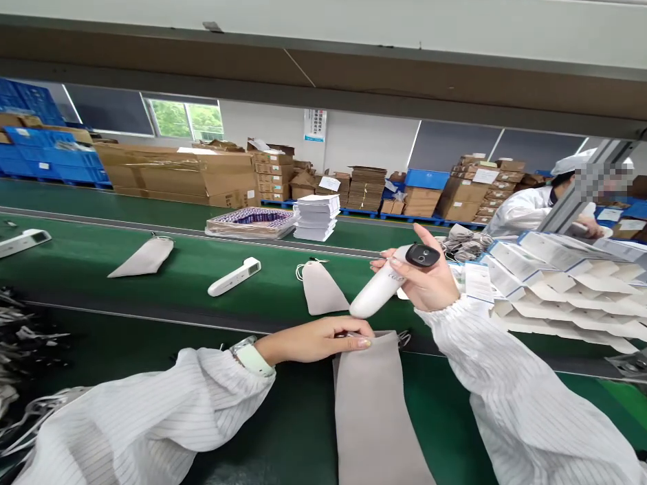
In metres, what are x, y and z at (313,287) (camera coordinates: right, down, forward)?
(-0.019, 0.124, 0.452)

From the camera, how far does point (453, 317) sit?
192mm

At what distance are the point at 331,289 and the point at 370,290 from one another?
0.20 meters

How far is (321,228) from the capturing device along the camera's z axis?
69.8 cm

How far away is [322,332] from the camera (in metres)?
0.25

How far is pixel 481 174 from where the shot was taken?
8.447 ft

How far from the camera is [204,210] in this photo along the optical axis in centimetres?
120.3

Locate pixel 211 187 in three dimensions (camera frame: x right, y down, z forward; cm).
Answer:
(-52.4, -34.3, 109.5)

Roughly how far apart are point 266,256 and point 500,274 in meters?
0.60

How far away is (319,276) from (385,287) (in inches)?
9.62

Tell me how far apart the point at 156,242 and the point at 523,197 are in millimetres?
1327

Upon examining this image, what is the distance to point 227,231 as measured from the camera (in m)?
0.72

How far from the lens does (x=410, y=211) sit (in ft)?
10.35

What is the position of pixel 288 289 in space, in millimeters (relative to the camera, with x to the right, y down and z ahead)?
(-73, 131, 468)

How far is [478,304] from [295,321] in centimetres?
29.2

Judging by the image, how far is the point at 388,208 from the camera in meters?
3.26

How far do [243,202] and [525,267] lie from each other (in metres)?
1.39

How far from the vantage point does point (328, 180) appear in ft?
10.16
